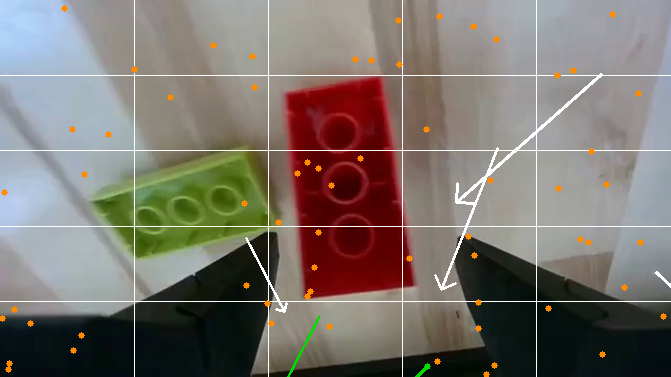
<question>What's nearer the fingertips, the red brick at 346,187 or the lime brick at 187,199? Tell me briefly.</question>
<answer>Nearer: the red brick</answer>
